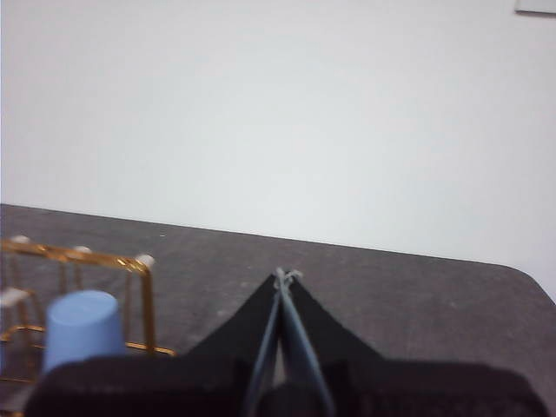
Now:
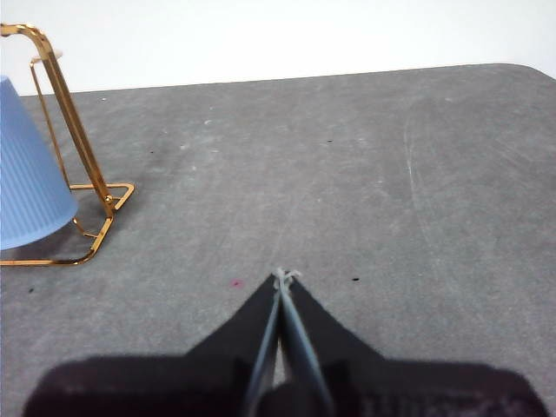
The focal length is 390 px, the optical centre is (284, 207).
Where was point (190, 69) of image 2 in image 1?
[238, 220]
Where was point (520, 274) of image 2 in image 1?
out of view
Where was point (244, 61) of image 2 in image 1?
[284, 222]
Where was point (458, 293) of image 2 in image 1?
out of view
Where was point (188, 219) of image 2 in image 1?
hidden
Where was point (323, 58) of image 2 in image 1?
[351, 233]
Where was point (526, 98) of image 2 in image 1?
[522, 320]
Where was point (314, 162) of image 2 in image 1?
hidden
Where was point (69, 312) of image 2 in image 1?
out of view
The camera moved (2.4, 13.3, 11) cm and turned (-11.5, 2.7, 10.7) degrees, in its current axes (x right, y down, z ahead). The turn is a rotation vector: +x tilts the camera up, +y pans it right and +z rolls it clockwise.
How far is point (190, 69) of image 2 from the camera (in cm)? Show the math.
In image 1: (238, 220)
Lens distortion: small
With the camera's turn undone = (238, 220) rotated by (11.5, -2.7, -10.7) degrees = (215, 152)
Parallax in y = 152 - 69 = 83 px
Pixels from centre = 152 - 207 = -55 px
Depth = (focal length * move down - pixels from centre * move ahead) / parallax = (390 * 13.3 - (-55) * 11) / 83 = (5187 - (-605)) / 83 = 5792 / 83 = 69.8 cm
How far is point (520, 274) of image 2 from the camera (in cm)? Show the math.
In image 1: out of view, so can't triangulate
Depth by eye ~ 28.2 cm
